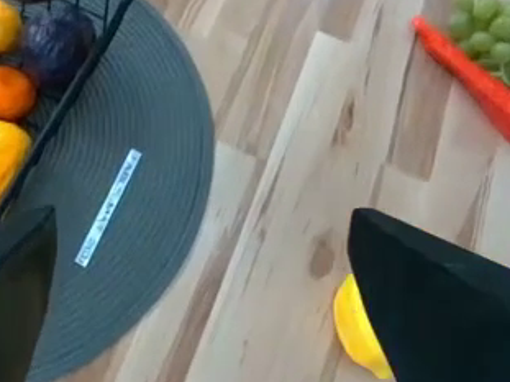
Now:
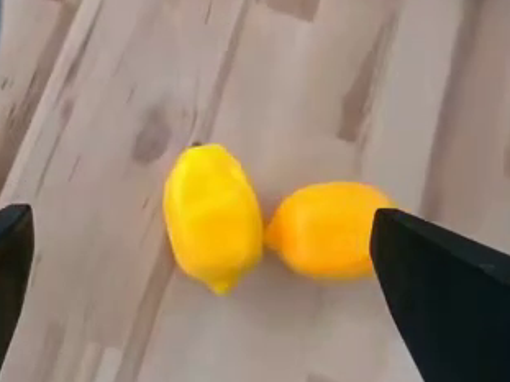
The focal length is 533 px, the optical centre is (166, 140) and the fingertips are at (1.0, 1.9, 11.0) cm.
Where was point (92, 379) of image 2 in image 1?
out of view
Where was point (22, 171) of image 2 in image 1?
[232, 275]
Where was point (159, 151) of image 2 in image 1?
[327, 270]
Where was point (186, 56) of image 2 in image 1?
[342, 202]
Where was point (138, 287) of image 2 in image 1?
[317, 370]
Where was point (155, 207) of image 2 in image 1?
[325, 312]
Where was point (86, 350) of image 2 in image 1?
out of view
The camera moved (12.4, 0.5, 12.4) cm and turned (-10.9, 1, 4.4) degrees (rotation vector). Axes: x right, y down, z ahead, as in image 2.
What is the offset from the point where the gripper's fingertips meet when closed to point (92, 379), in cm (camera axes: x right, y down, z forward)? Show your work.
In image 1: out of view, so can't triangulate
Depth ≈ 26.3 cm
Right of the camera = (x − centre x) × depth ÷ focal length = (92 − 166) × 26.3 ÷ 533 = -3.7 cm
Down from the camera = (y − centre y) × depth ÷ focal length = (379 − 140) × 26.3 ÷ 533 = 11.8 cm
From the fingertips = (right, down, depth) − fingertips = (-3.7, 11.8, 26.3) − (1.0, 1.9, 11.0) = (-4.7, 9.9, 15.3) cm
If I closed now, would that point be between the fingertips? no
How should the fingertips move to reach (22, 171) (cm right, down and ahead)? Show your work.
In image 1: (232, 275)
Lens distortion: small
Without the rotation = (232, 275) rotated by (10.9, -1, -4.4) degrees = (227, 166)
Disparity in x = 227 − 22 = 205 px
Pixels from centre = 227 − 166 = 61 px
Depth = (focal length × move right − pixels from centre × move ahead) ÷ disparity = (533 × 12.4 − 61 × 12.4) ÷ 205 = (6609.2 − 756.4) ÷ 205 = 5852.8 ÷ 205 = 28.6 cm
Right of the camera = (x − centre x) × depth ÷ focal length = (22 − 166) × 28.6 ÷ 533 = -7.7 cm
Down from the camera = (y − centre y) × depth ÷ focal length = (171 − 140) × 28.6 ÷ 533 = 1.7 cm
From the fingertips = (right, down, depth) − fingertips = (-7.7, 1.7, 28.6) − (1.0, 1.9, 11.0) = (-8.7, -0.2, 17.6) cm
If I closed now, would that point be between the fingertips? no
